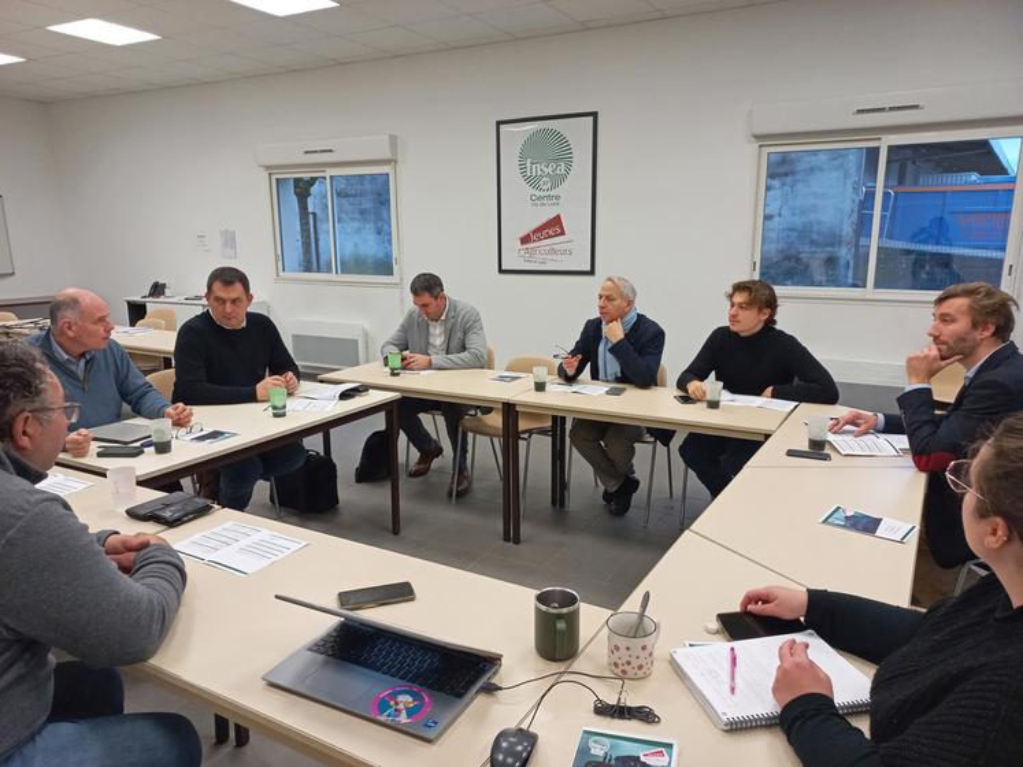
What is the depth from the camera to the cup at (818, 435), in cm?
271.7
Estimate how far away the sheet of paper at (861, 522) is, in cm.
199.0
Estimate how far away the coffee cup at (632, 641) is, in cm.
134.3
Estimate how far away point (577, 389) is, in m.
3.754
